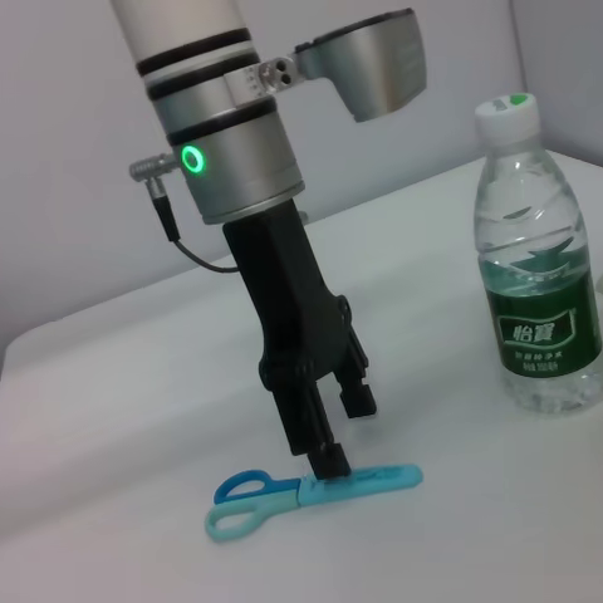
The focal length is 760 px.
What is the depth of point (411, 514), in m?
0.398
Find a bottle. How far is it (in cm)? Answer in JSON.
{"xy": [530, 238], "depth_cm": 38.5}
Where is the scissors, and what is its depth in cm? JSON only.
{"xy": [279, 496], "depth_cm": 43.2}
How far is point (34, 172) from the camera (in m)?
0.732
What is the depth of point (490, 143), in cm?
37.7
